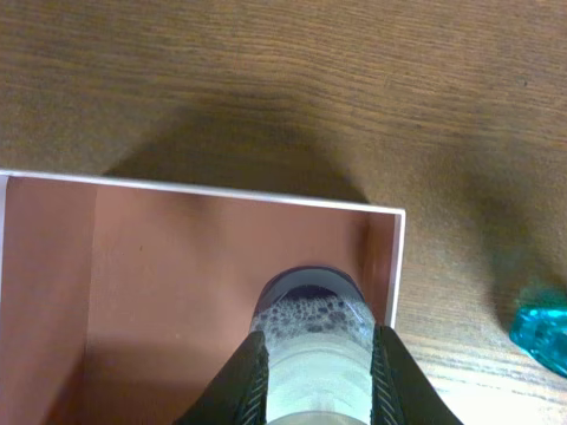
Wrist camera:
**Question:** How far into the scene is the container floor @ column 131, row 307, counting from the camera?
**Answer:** Maybe 27.6 centimeters.

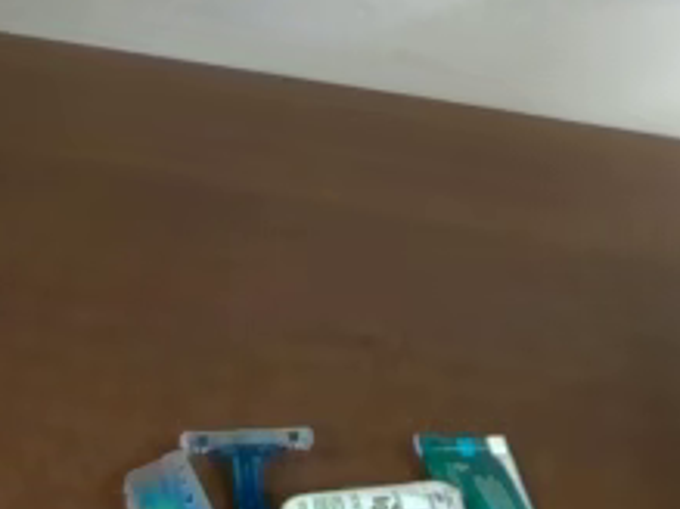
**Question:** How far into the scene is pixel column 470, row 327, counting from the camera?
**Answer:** Maybe 43.8 centimeters.

